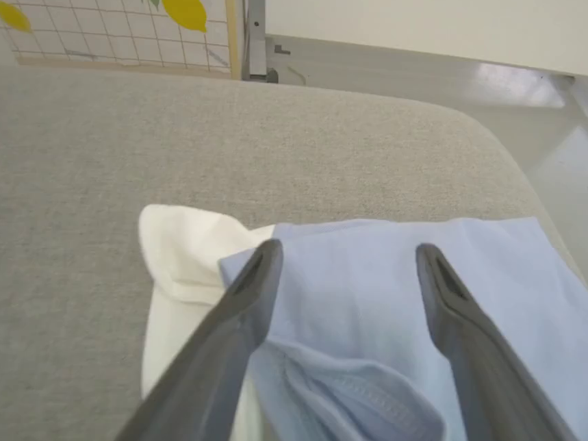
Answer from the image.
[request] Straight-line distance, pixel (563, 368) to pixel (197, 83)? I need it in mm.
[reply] I'd say 329 mm.
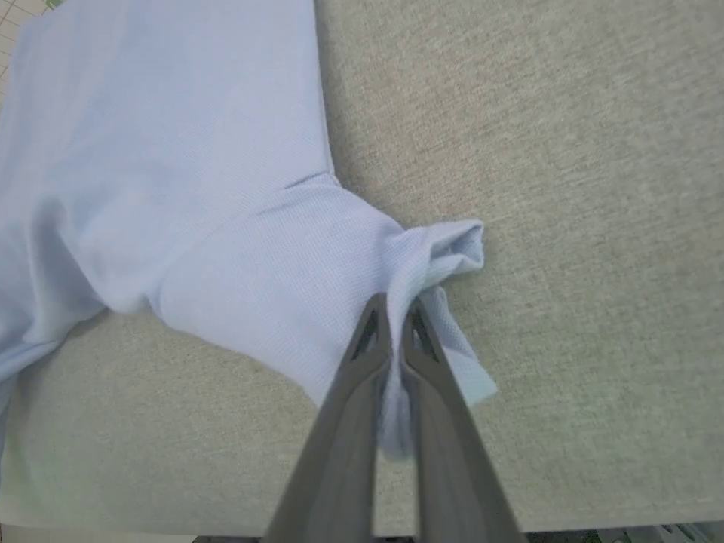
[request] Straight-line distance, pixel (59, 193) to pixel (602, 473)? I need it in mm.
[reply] I'd say 246 mm.
